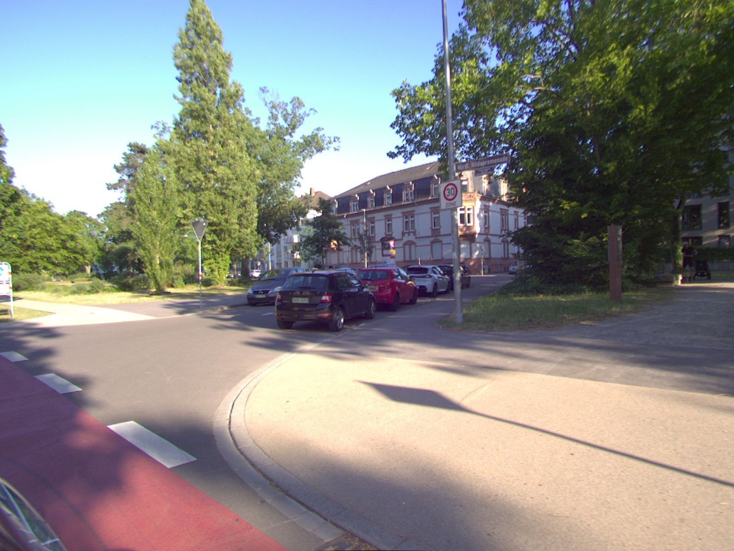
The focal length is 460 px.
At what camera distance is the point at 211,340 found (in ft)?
32.6

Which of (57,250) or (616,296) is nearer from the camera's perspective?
(616,296)

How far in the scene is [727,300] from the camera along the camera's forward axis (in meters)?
10.1

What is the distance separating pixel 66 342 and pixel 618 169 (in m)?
15.5

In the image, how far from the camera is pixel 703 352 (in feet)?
19.1

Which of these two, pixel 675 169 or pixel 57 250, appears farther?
pixel 57 250

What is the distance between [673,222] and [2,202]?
30618mm

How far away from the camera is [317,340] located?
9.68 metres

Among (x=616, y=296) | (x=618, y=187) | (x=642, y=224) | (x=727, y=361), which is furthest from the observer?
(x=618, y=187)

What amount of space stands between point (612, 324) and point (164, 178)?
2529 cm

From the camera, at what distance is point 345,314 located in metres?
11.7

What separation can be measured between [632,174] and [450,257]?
134ft

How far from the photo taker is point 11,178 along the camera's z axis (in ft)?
76.9

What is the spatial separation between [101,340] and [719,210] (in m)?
48.9

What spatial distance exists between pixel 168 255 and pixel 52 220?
34319 mm

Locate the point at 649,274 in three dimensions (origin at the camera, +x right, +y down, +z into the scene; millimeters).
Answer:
(8662, -31, 13867)

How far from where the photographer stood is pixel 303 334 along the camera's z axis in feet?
34.8

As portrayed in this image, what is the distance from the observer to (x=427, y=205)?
57151mm

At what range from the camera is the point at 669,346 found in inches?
246

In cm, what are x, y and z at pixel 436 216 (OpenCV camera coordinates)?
(858, -710, 5645)

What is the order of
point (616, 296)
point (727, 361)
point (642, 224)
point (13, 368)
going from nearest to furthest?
point (727, 361) < point (13, 368) < point (616, 296) < point (642, 224)

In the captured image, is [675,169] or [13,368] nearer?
[13,368]

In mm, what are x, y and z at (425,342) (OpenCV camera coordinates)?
(1030, 1146, 8032)
